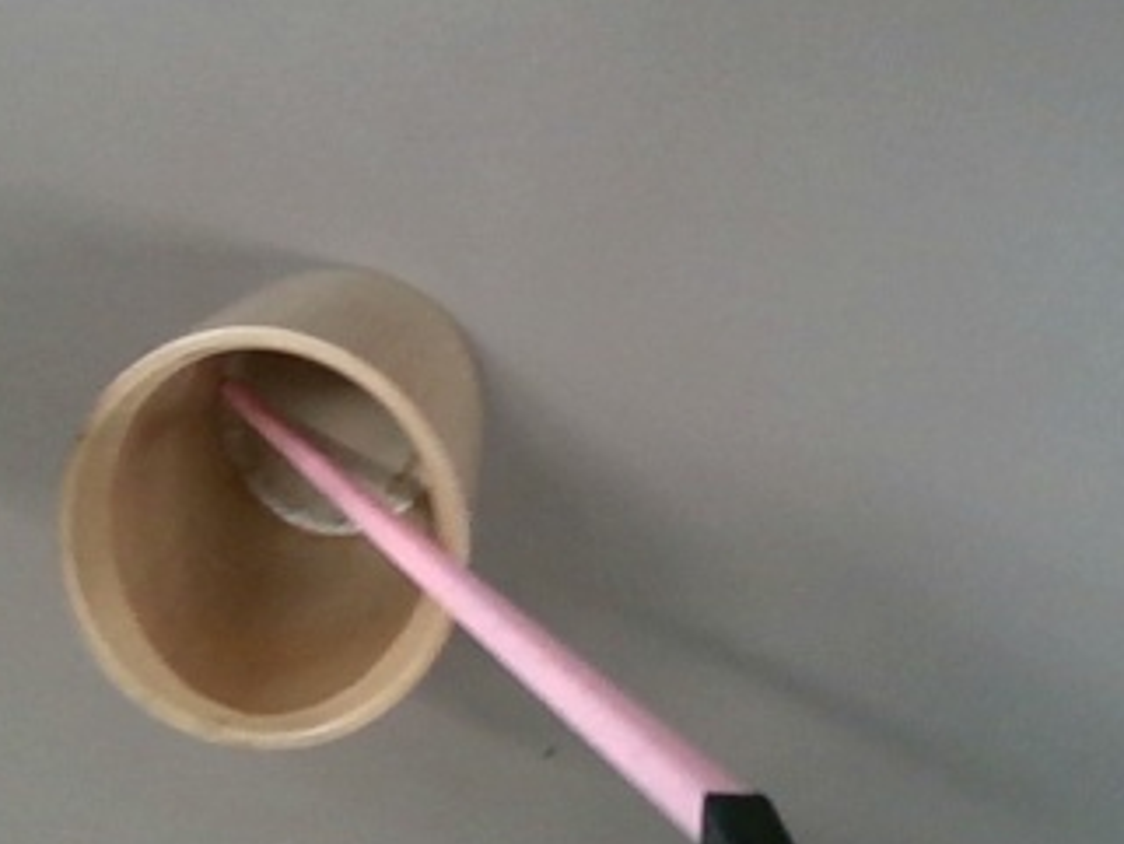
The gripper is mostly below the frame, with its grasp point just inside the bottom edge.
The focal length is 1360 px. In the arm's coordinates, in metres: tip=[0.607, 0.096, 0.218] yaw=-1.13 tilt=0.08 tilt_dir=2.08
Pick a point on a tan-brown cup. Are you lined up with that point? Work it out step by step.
Tan-brown cup: at (278, 541)
Spot straight below the gripper: (419, 456)
Gap right in the image ≈ -0.036 m
Gap up in the image ≈ -0.020 m
Image right, in the arm's axes = (cos(yaw), sin(yaw)) = (cos(-1.13), sin(-1.13)) = (0.427, -0.904)
Image up, in the arm's axes = (-sin(yaw), cos(yaw)) = (0.904, 0.427)
Move = gap right × image right + gap up × image up = -0.036 × (0.427, -0.904) + (-0.020) × (0.904, 0.427) = (-0.033, 0.024) m
New position = tip + move = (0.607, 0.096) + (-0.033, 0.024) = (0.574, 0.120) m
Distance to move = √((-0.033)² + 0.024²) = 0.041 m
Lined up (within 0.02 m)? 0.041 ≥ 0.02, so no
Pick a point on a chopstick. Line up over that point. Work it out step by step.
Chopstick: at (488, 621)
Spot straight below the gripper: (419, 456)
Gap right in the image ≈ 0.020 m
Gap up in the image ≈ 0.003 m
Image right, in the arm's axes = (cos(yaw), sin(yaw)) = (cos(-1.13), sin(-1.13)) = (0.427, -0.904)
Image up, in the arm's axes = (-sin(yaw), cos(yaw)) = (0.904, 0.427)
Move = gap right × image right + gap up × image up = 0.020 × (0.427, -0.904) + 0.003 × (0.904, 0.427) = (0.011, -0.017) m
New position = tip + move = (0.607, 0.096) + (0.011, -0.017) = (0.618, 0.079) m
Distance to move = √(0.011² + (-0.017)²) = 0.02025 m
Lined up to begin with (within 0.02 m)? 0.02025 ≥ 0.02, so no
